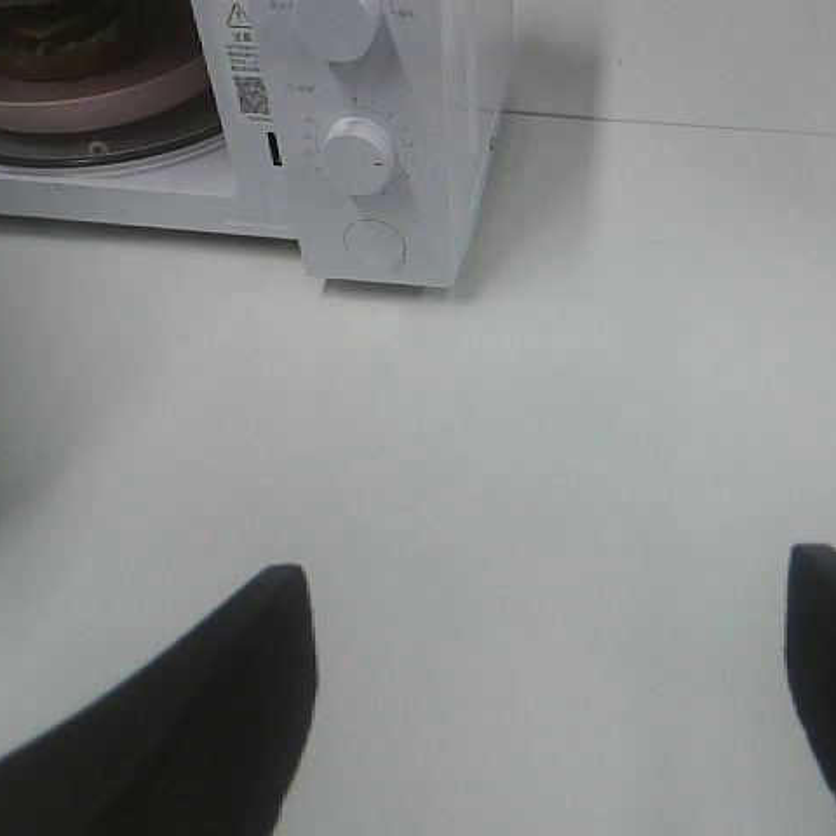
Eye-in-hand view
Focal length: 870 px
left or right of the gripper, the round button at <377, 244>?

Relative to my fingers, the round button at <377, 244> is on my left.

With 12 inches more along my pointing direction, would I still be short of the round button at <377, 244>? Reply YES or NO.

YES

